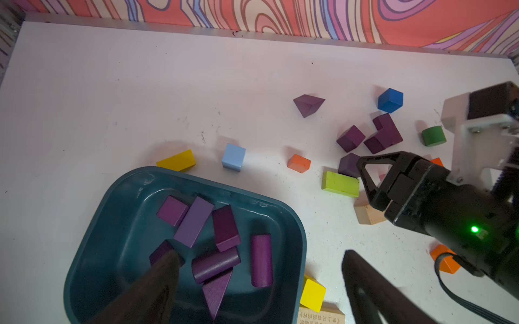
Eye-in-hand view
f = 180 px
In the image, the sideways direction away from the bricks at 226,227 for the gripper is right.
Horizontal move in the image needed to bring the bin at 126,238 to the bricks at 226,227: right.
